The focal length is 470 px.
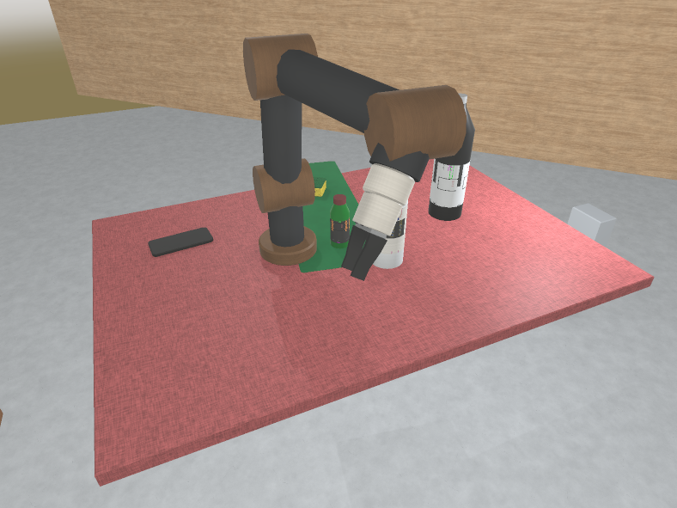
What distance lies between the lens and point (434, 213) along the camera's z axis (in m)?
1.23

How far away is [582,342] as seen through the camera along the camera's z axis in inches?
82.39

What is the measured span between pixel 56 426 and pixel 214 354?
4.308ft

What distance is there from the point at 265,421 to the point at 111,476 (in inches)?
8.90

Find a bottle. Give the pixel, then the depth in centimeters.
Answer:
(451, 177), 115.8 centimeters

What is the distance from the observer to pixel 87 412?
5.911 feet

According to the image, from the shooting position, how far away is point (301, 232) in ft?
3.52

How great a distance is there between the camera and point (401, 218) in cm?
98.9

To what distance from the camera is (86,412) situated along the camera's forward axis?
1.80 meters

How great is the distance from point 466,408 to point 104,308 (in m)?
1.38

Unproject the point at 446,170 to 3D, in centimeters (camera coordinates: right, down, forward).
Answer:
(26.5, -20.5, 115.3)

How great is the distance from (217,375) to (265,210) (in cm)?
35.8

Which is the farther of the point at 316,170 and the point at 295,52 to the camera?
the point at 316,170

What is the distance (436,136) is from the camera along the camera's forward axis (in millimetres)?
640

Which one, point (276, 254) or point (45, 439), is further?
point (45, 439)

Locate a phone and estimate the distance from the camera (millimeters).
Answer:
(179, 241), 1135 millimeters

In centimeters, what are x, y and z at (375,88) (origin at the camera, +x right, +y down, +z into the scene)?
(5.4, -24.0, 68.3)

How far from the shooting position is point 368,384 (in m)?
0.80

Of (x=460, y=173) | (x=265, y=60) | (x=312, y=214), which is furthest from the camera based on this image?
(x=312, y=214)
